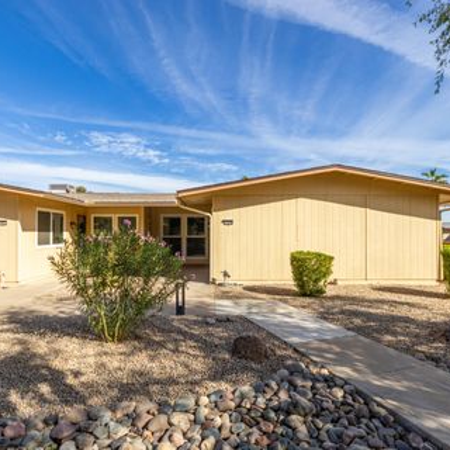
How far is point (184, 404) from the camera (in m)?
2.822
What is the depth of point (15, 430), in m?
2.487
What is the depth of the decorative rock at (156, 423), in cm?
260.0
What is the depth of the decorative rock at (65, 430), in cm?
249.6
